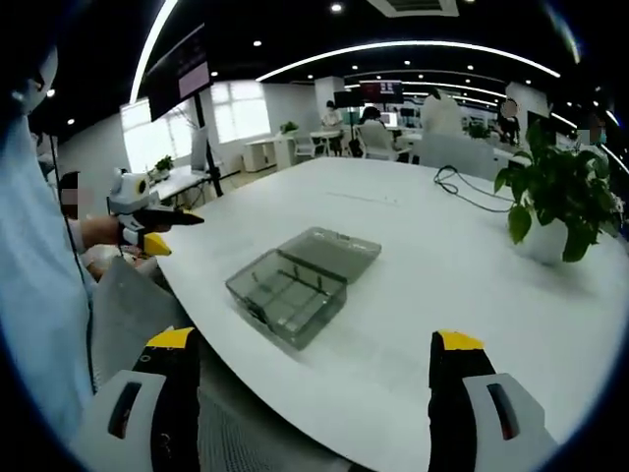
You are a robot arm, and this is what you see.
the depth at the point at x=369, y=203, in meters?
0.623
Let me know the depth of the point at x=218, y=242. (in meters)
0.527
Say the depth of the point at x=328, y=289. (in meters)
0.326
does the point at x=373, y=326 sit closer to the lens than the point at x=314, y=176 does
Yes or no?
yes
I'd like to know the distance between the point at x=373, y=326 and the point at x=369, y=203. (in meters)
0.437
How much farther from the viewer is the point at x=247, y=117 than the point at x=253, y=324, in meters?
4.181
